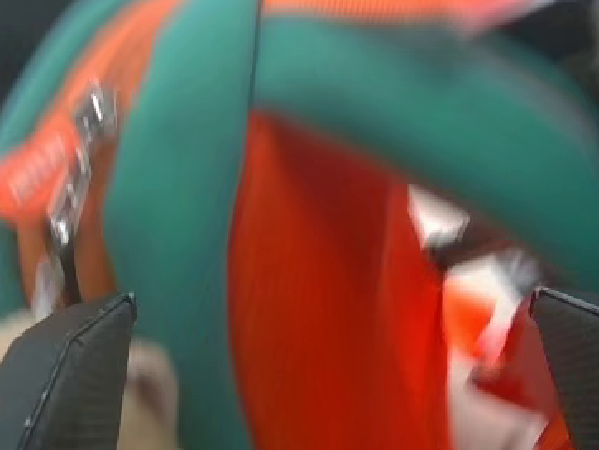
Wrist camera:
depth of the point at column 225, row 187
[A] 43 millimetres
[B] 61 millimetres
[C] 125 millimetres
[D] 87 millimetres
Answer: [C] 125 millimetres
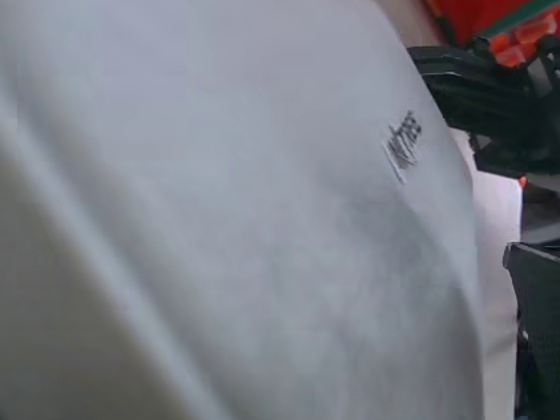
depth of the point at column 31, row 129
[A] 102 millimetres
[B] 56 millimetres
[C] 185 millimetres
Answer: [B] 56 millimetres
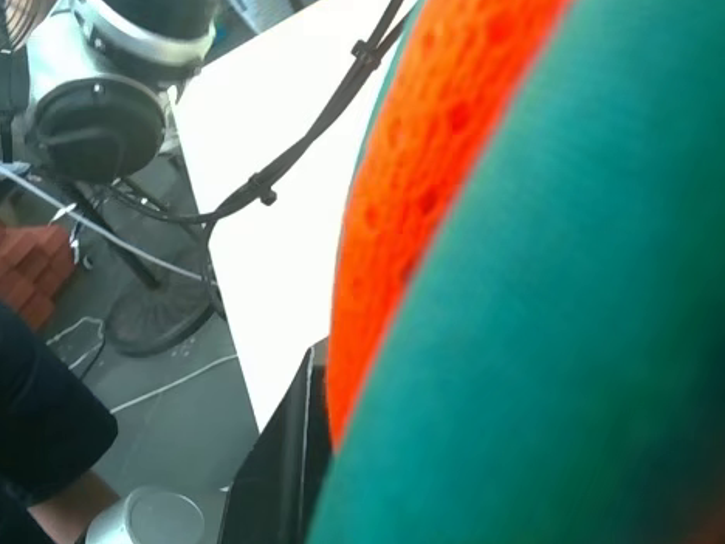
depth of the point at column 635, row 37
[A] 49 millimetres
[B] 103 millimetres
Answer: [A] 49 millimetres
